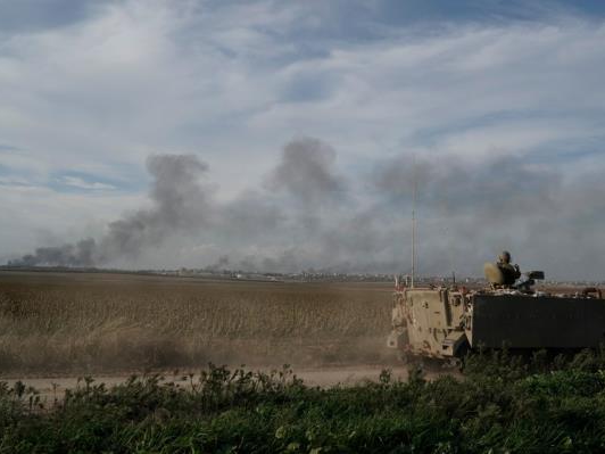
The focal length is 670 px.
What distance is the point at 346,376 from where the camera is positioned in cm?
1462

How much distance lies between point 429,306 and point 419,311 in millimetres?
507

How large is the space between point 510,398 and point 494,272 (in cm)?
815

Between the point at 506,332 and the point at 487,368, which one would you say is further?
the point at 506,332

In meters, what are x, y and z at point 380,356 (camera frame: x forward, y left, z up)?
(17.90, -2.09, -3.48)

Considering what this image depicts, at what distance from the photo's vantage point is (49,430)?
6071 millimetres

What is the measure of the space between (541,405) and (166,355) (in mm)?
10189

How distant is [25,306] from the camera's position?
23720 mm

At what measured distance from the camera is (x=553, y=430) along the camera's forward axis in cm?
728

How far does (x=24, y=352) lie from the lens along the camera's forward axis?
14.7 meters

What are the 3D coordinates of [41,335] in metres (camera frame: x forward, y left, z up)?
(16.41, 6.36, -2.64)

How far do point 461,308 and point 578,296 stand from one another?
296cm

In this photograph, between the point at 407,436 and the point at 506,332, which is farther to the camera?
the point at 506,332

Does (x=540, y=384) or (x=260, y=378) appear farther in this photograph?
(x=540, y=384)

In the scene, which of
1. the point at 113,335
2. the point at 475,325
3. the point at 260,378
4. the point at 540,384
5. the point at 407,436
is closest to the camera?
the point at 407,436

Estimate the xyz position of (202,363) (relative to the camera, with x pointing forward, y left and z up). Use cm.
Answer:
(1599, 237, -326)

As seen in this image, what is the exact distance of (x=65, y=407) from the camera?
22.7 feet

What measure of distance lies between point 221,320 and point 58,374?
7.92 m

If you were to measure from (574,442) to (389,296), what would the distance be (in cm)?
3499

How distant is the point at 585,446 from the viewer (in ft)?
23.6

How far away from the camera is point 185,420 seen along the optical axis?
6.53 m

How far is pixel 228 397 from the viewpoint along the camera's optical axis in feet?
25.4

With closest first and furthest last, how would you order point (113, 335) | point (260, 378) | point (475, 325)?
point (260, 378) < point (475, 325) < point (113, 335)
